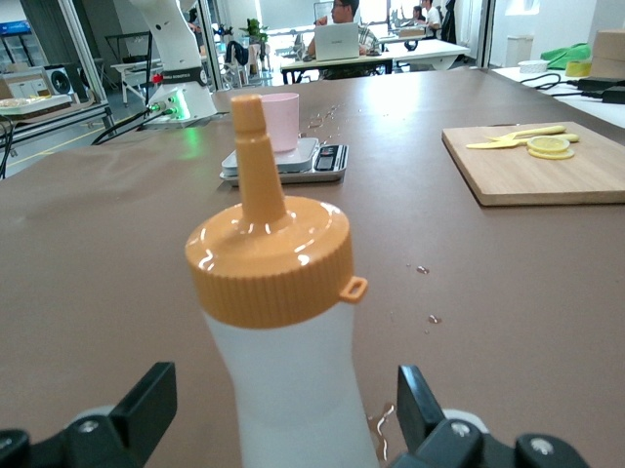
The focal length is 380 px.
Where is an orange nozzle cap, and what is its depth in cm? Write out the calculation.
Position in the image: (271, 256)
Edge pixels: (235, 144), (295, 323)
Apparent span = √((295 - 235)² + (323 - 144)²) = 189 px
Physical span ≈ 5.3 cm
Depth = focal length × physical span / apparent span = 380 × 5.3 / 189 = 10.7 cm
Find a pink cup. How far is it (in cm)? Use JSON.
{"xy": [280, 119], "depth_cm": 58.9}
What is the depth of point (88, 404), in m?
0.260
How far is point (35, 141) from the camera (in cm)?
156.2
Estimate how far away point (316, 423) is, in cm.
13.2
